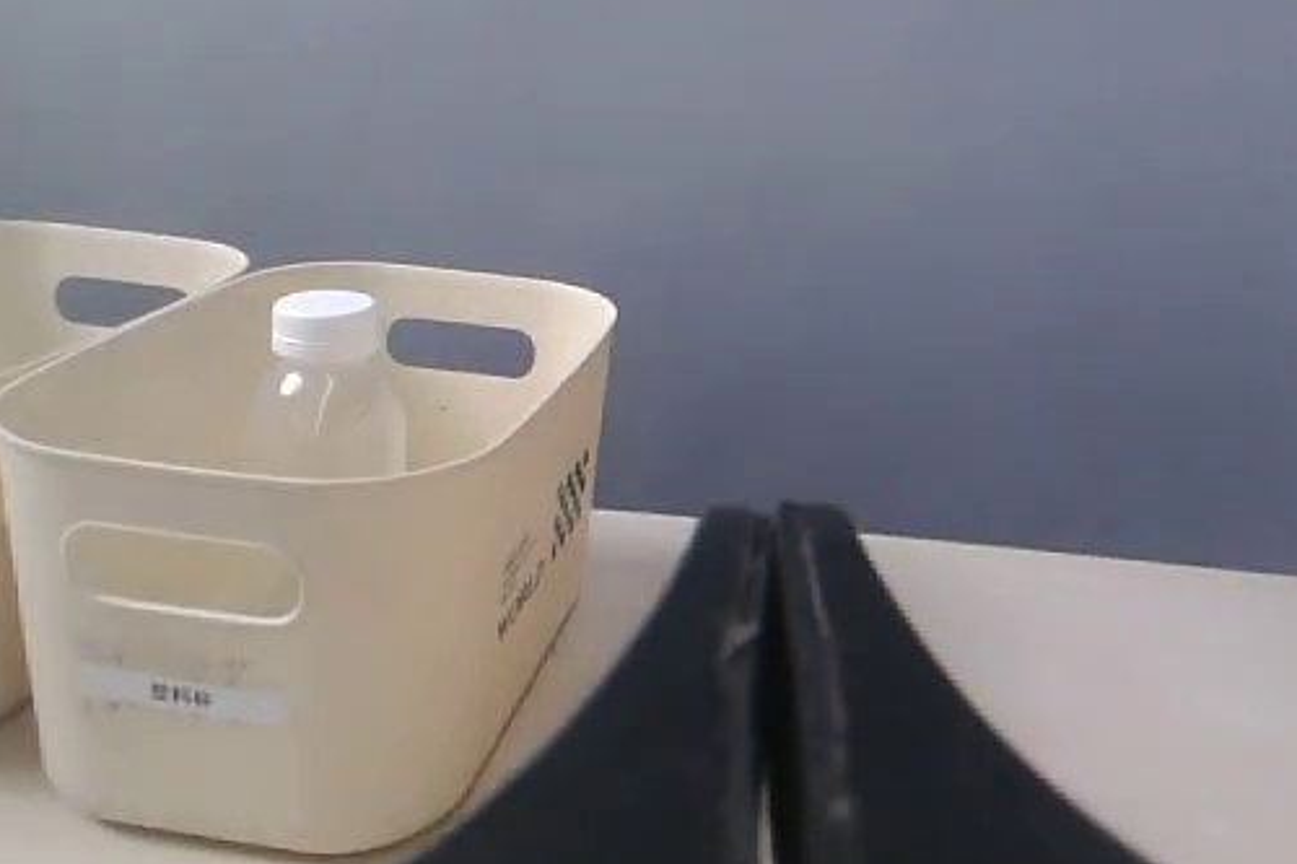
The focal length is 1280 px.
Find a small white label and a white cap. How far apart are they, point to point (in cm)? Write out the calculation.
Small white label: pixel (115, 686), depth ≈ 42.6 cm
White cap: pixel (322, 325), depth ≈ 50.4 cm
Gap in the image plane ≈ 12.1 cm
Depth gap = 50.4 - 42.6 = 7.8 cm
Distance = sqrt(gap in the image plane^2 + depth gap^2) = sqrt(12.1^2 + 7.8^2) = 14.4 cm
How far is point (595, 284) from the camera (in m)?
0.966
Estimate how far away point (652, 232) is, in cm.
95.3
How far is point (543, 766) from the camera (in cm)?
7.5
